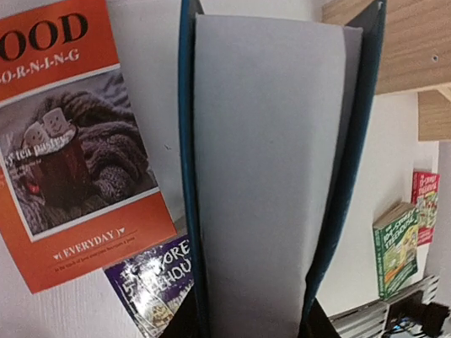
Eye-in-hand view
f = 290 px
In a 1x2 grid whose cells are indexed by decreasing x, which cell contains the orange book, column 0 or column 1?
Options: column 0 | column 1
column 1
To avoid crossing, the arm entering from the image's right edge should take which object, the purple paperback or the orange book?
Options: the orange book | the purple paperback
the purple paperback
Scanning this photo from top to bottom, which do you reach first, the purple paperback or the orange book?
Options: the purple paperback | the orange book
the orange book
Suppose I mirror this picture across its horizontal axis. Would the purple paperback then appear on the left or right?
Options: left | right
left
